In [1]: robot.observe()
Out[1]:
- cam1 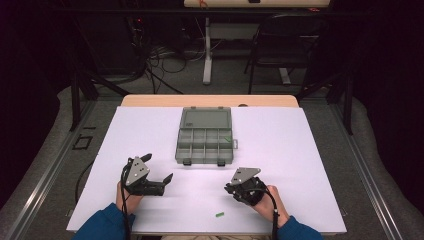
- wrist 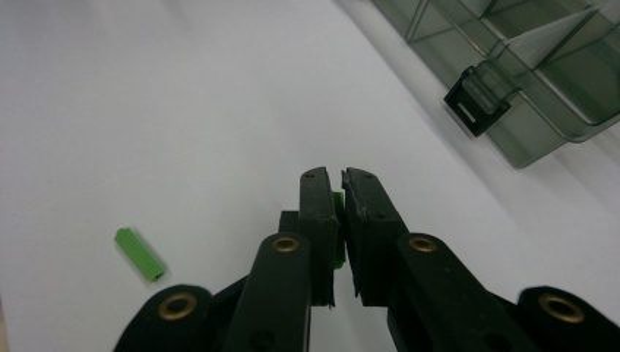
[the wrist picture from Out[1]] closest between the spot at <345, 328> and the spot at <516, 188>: The spot at <345, 328>.
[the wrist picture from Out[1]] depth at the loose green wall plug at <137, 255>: 12.5 cm.
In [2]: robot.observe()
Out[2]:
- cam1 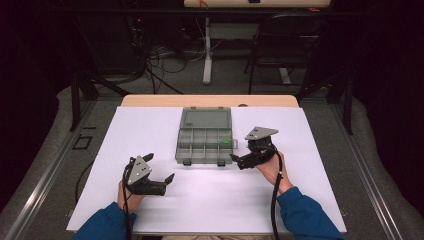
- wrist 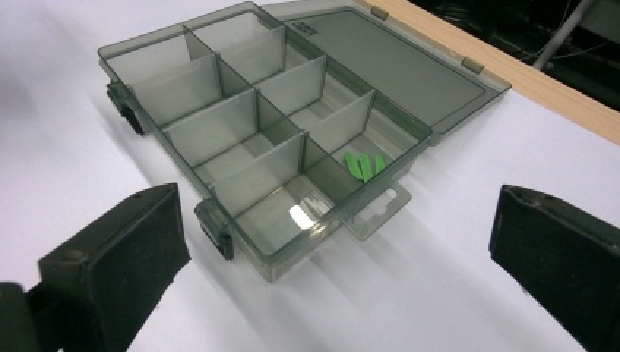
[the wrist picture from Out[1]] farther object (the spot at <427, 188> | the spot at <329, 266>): The spot at <427, 188>.
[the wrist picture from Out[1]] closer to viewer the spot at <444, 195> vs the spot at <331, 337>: The spot at <331, 337>.
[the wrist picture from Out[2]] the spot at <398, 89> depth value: 27.3 cm.
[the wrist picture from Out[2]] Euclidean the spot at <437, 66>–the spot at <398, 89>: 5.6 cm.
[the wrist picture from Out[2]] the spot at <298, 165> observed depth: 20.6 cm.
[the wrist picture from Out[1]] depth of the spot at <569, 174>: 16.2 cm.
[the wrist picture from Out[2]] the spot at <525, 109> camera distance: 27.5 cm.
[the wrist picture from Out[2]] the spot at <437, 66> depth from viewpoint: 29.6 cm.
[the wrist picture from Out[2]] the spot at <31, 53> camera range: 27.3 cm.
